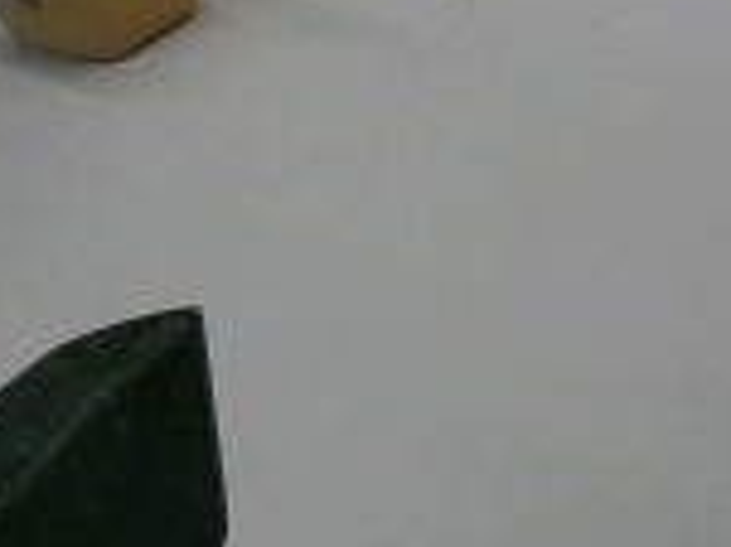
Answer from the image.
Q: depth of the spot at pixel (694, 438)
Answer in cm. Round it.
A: 24 cm
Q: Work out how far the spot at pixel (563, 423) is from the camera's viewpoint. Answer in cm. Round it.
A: 26 cm
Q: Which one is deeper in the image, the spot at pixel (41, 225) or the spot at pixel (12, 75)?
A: the spot at pixel (12, 75)
